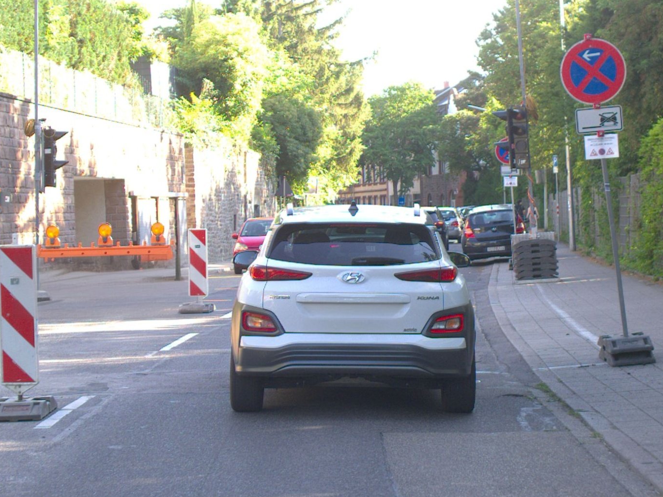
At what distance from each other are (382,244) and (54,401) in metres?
2.78

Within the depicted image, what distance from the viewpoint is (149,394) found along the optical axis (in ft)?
44.8

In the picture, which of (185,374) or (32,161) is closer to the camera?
(185,374)

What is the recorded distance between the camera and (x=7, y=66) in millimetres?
33746

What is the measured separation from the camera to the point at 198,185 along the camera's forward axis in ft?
160

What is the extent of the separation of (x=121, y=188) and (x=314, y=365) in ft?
100.0

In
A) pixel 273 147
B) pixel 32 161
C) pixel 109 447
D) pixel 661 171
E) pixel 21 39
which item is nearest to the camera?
pixel 109 447

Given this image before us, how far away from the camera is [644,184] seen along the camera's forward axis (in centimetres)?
3426

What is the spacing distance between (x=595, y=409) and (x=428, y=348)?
1772 millimetres

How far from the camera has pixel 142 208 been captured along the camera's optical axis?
41459 mm

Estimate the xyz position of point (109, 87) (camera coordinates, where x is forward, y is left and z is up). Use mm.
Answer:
(42511, 5700, 4113)

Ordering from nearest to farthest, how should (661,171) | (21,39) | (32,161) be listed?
(661,171), (32,161), (21,39)

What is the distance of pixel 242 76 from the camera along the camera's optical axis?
182 feet

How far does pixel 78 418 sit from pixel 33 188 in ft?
67.2

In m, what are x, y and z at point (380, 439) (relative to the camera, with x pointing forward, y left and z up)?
(11.08, -0.33, -1.27)

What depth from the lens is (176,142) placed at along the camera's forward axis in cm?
4594

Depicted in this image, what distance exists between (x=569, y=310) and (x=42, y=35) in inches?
725

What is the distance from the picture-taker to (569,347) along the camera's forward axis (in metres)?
17.0

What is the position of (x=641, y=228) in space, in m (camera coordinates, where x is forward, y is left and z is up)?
(34.24, -6.35, 0.42)

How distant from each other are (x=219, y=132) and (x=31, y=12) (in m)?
16.4

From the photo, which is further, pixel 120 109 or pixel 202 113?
pixel 202 113

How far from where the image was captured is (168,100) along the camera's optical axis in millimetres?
51260

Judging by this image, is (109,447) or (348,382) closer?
(109,447)
